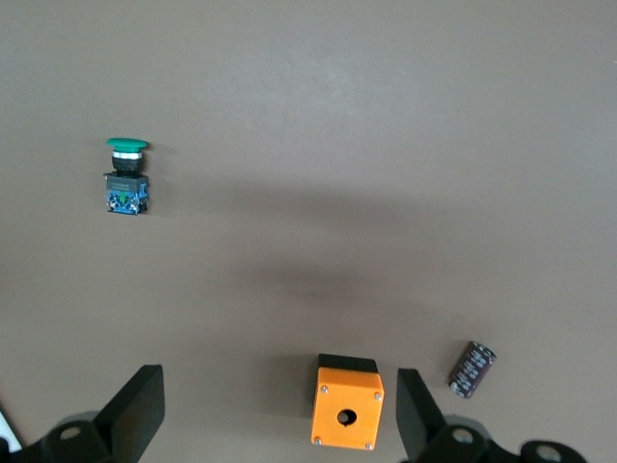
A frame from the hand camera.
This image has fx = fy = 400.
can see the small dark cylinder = Yes
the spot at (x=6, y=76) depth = 42.2 cm
